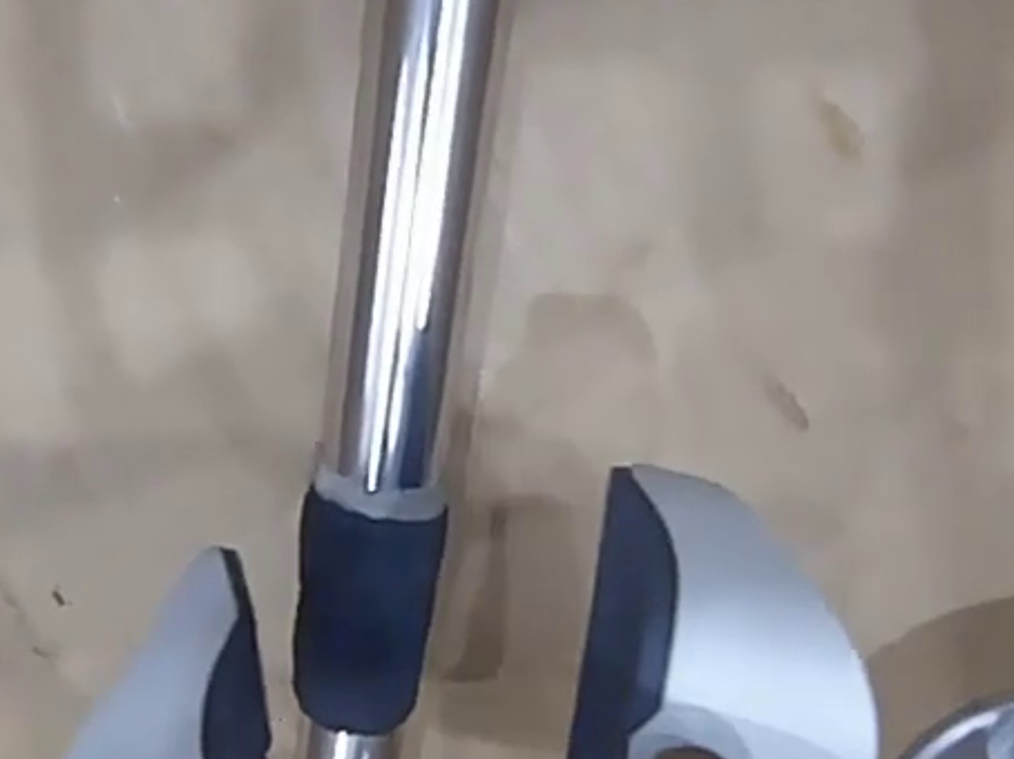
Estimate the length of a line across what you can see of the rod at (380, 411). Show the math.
Real size ≈ 1.5 cm
Opposite edges: (336, 406), (452, 421)
Size in the image = √((452 - 336)² + (421 - 406)²) = 117 px
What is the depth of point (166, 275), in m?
0.140
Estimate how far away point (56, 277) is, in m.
0.140
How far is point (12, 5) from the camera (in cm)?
12.7
